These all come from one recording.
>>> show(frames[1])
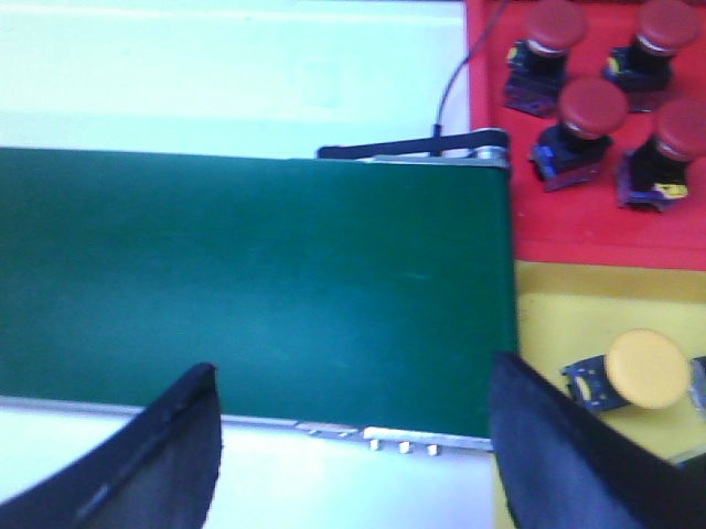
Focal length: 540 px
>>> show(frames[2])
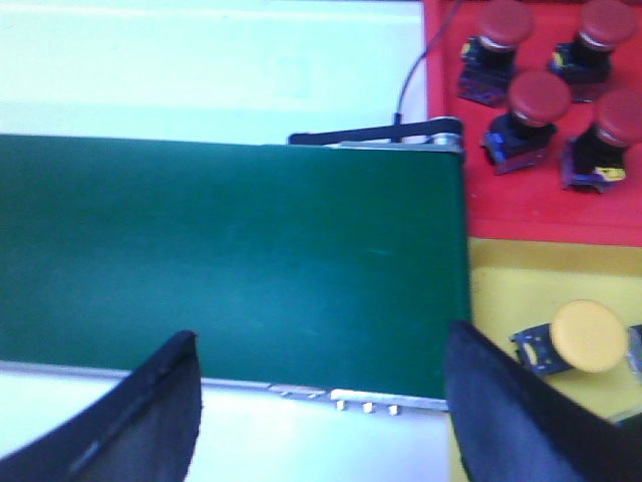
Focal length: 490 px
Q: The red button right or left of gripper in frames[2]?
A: Right.
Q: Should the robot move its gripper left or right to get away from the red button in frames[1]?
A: Left.
